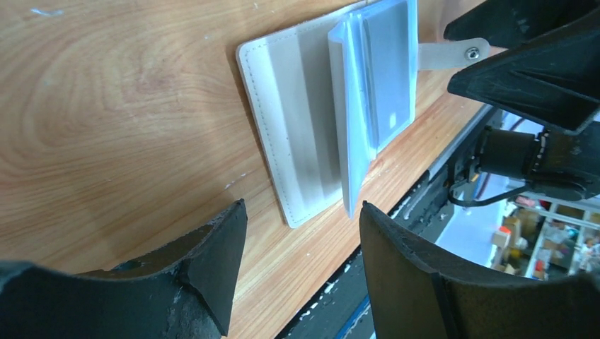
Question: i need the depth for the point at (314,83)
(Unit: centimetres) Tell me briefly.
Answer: The depth of the point at (314,83) is 16.3 centimetres.

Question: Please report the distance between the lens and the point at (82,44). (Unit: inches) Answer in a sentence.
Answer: Relative to the camera, the point at (82,44) sits at a depth of 3.6 inches.

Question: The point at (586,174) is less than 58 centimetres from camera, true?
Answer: yes

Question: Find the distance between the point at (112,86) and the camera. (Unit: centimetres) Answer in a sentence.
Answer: The estimated depth of the point at (112,86) from the camera is 10.0 centimetres.

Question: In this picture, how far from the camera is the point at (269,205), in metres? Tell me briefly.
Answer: The point at (269,205) is at a depth of 0.167 metres.

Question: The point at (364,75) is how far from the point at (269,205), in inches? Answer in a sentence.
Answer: The segment joining the point at (269,205) and the point at (364,75) has a length of 3.7 inches.

